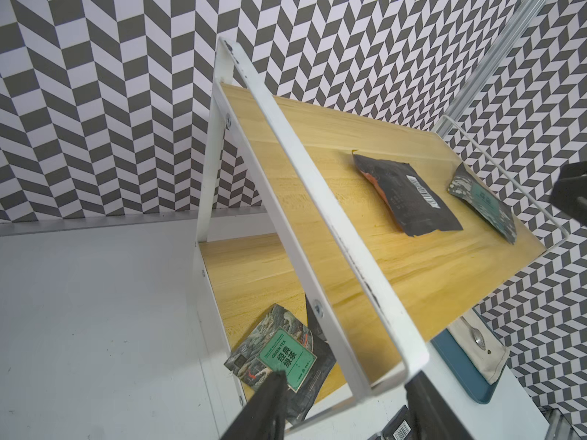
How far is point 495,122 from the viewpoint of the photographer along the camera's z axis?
577 millimetres

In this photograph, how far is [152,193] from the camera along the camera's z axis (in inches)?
18.47

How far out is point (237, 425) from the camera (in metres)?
0.066

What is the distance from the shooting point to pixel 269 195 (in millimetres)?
129

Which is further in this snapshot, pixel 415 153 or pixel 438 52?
pixel 438 52

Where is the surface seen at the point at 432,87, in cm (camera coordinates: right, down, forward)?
(34.1, -30.2, 56.8)

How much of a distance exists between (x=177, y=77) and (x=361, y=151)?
11.32 inches

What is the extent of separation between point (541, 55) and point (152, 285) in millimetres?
886

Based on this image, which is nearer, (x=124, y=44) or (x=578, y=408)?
(x=124, y=44)

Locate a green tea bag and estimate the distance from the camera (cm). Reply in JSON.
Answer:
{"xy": [279, 350], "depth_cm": 23.9}

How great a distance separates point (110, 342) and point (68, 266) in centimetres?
12.7

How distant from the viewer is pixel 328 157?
178 mm

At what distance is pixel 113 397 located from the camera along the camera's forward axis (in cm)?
31.2

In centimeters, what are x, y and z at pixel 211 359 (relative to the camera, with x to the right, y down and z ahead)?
(-11.2, 18.5, 36.0)

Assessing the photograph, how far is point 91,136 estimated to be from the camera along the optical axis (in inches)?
14.68

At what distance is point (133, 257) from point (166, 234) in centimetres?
6.1

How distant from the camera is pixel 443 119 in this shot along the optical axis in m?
0.668

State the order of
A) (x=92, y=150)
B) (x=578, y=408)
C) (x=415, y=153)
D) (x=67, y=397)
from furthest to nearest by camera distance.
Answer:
(x=578, y=408) > (x=92, y=150) > (x=67, y=397) > (x=415, y=153)
